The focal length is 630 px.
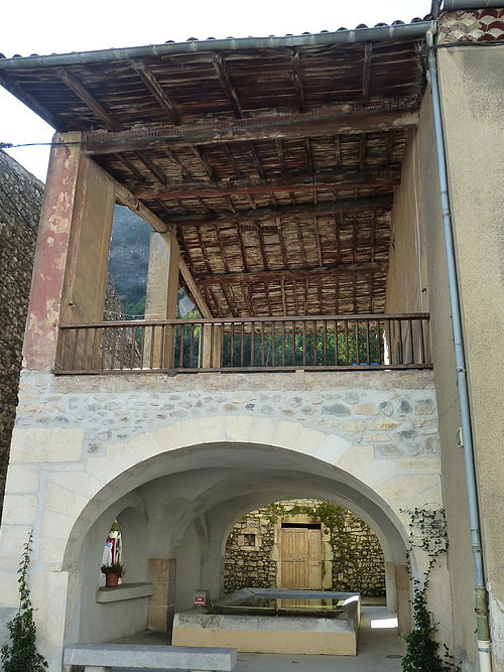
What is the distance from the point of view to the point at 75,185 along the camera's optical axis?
7633 mm

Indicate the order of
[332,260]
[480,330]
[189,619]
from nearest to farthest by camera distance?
[480,330]
[189,619]
[332,260]

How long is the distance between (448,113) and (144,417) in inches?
163

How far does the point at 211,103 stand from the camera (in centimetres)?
730

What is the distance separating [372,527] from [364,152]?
6525 millimetres

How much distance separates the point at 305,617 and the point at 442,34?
7256 millimetres

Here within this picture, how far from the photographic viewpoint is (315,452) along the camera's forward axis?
6.18 m

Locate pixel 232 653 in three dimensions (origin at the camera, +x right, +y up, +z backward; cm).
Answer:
(-19, -306, -596)

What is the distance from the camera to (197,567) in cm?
1151

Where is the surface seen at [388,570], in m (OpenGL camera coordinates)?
(2.44, -4.20, -11.07)

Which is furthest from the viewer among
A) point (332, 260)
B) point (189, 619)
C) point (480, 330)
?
point (332, 260)

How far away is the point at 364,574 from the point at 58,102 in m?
13.2

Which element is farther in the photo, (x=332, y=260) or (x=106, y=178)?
(x=332, y=260)

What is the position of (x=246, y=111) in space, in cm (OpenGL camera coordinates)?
(-6, 265, -751)

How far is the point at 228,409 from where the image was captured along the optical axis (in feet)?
21.3

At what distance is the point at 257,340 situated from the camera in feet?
66.7

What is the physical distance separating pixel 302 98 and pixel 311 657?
673 centimetres

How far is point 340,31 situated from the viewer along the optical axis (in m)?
6.14

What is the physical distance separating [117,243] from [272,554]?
22.8 m

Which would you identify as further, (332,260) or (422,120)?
(332,260)

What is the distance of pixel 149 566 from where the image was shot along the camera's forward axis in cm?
957

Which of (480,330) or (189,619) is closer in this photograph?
(480,330)

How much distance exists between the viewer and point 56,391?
680cm
